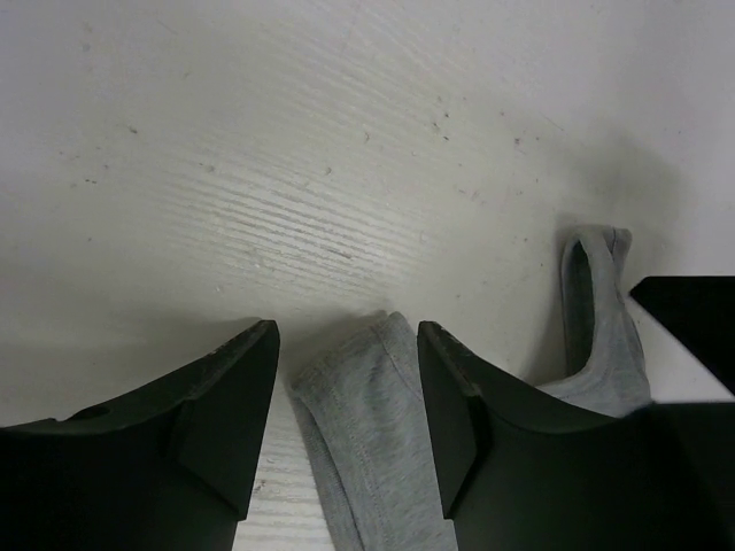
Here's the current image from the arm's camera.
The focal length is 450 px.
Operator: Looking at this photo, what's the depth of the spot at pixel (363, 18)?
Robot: Roughly 15.9 cm from the viewpoint.
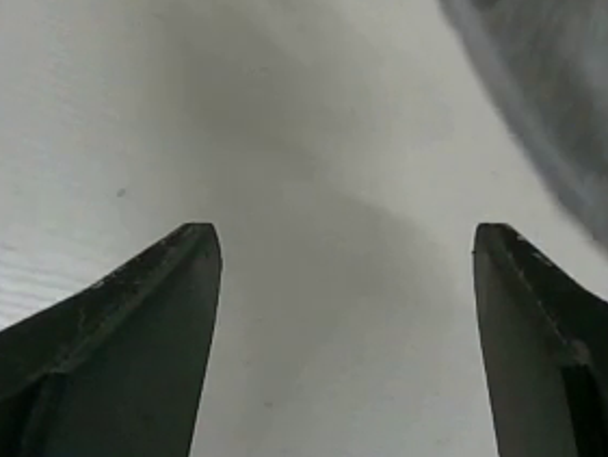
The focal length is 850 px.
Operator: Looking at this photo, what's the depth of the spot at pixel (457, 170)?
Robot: Roughly 50.0 cm from the viewpoint.
